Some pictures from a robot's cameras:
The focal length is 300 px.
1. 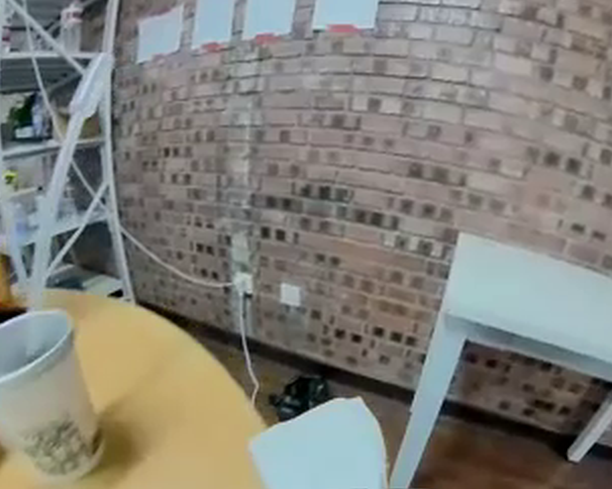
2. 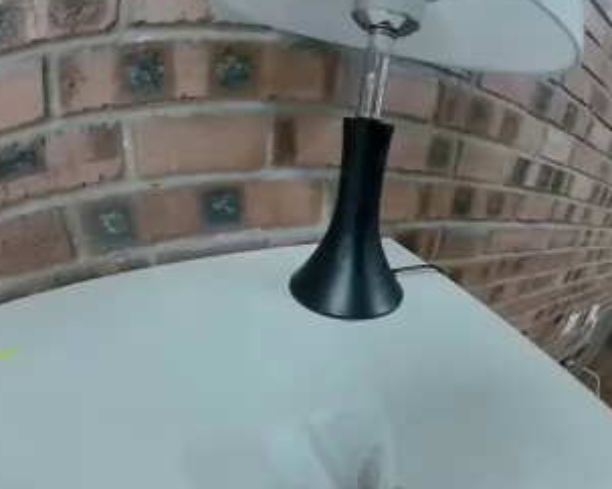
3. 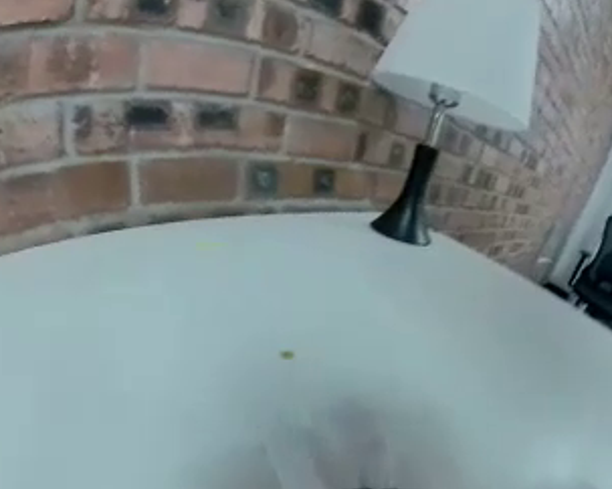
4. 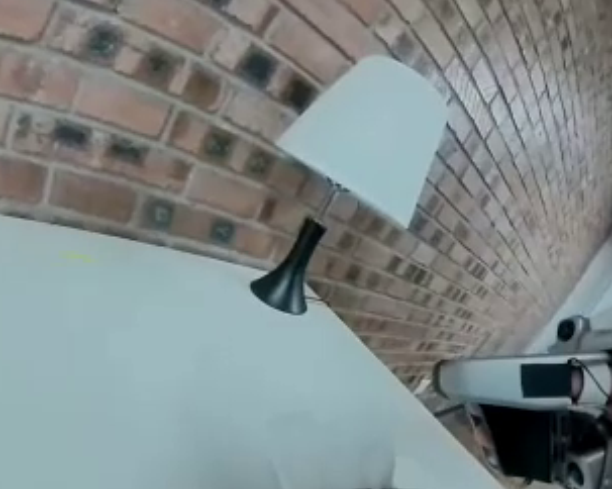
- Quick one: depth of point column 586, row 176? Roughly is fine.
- About 1.2 m.
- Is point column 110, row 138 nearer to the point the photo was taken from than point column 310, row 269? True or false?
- True.
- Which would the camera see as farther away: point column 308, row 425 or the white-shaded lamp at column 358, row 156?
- The white-shaded lamp at column 358, row 156.
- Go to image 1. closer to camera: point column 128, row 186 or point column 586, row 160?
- Point column 586, row 160.
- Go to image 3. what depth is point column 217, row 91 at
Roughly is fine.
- About 0.3 m.
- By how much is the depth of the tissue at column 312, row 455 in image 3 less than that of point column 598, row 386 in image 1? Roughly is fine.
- 0.6 m.
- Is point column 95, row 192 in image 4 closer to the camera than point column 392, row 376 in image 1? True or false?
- True.
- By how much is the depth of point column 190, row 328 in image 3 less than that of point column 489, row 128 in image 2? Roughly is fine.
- 0.2 m.
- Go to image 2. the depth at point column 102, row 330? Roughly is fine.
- About 0.2 m.
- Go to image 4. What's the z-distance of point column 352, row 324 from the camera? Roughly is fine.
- About 0.8 m.
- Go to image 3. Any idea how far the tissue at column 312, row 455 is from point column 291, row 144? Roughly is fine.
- About 0.4 m.
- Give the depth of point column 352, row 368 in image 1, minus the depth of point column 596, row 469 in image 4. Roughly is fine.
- 1.2 m.
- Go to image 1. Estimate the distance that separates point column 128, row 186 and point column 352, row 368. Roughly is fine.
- About 1.5 m.
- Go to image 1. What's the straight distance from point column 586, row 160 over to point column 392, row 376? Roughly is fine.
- About 1.1 m.
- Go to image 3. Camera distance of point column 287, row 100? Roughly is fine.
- About 0.4 m.
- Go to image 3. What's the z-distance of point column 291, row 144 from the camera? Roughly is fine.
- About 0.4 m.
